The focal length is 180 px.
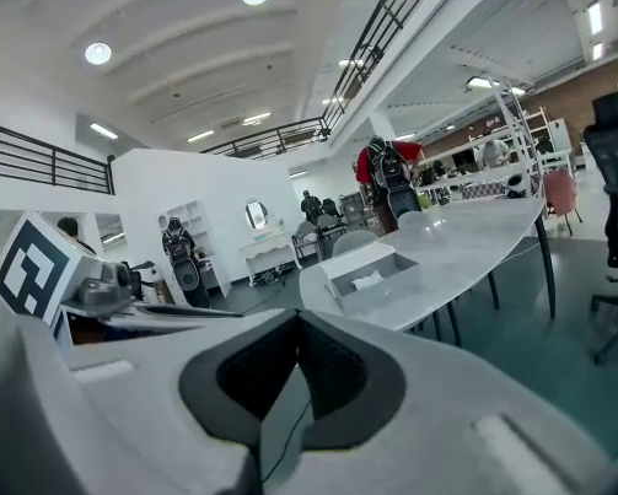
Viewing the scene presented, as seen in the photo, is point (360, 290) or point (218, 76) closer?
point (360, 290)

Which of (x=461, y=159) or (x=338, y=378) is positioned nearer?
(x=338, y=378)

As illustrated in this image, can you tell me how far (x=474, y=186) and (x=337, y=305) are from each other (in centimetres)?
365.3

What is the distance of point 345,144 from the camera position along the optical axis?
4555 millimetres

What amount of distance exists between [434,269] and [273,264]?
3285 millimetres

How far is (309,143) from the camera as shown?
4.886m

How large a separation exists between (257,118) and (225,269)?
6576 mm

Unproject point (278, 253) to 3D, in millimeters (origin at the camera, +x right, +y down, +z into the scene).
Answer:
(-593, 125, 3573)

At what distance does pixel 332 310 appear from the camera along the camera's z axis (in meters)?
0.530

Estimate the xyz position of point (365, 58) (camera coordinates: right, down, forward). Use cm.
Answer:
(116.5, -362.4, 244.2)

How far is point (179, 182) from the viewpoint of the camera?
314.0cm

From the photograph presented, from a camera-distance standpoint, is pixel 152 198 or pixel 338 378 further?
pixel 152 198

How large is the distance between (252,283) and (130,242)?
2.777m

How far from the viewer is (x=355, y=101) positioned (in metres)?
2.936

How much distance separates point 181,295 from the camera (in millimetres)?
3026

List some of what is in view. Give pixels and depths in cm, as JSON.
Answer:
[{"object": "open grey box", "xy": [376, 276], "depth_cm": 56.4}]

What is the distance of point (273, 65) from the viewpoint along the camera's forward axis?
420.3cm

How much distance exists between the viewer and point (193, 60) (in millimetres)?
3001
